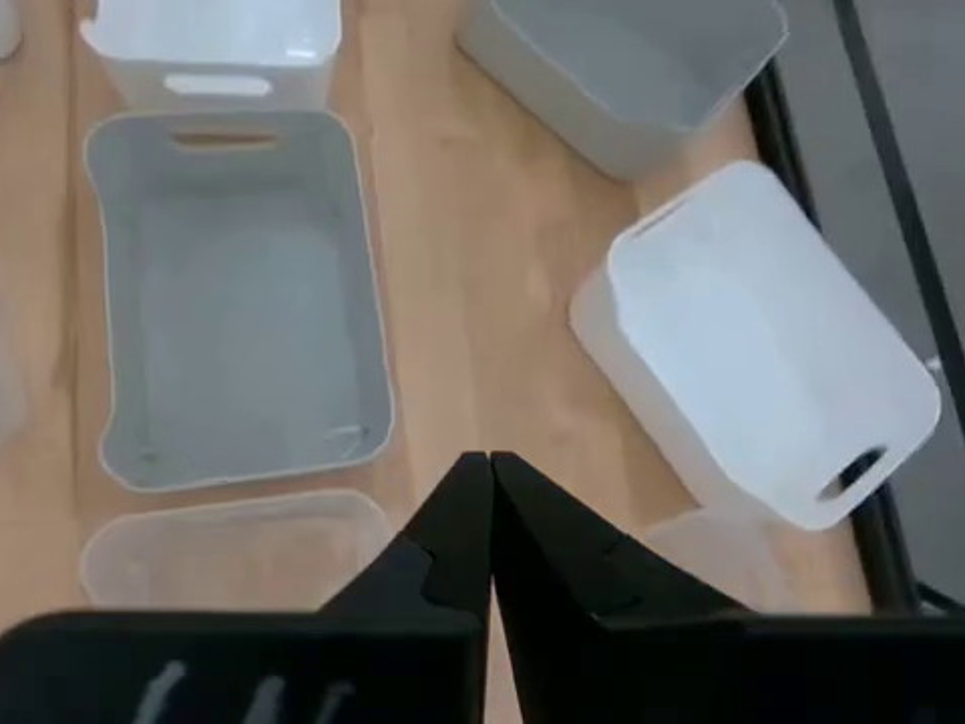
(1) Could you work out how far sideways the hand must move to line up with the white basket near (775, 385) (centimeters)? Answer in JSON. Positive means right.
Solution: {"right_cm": 22.7}
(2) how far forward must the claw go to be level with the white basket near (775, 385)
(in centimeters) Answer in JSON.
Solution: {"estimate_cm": 31.4}
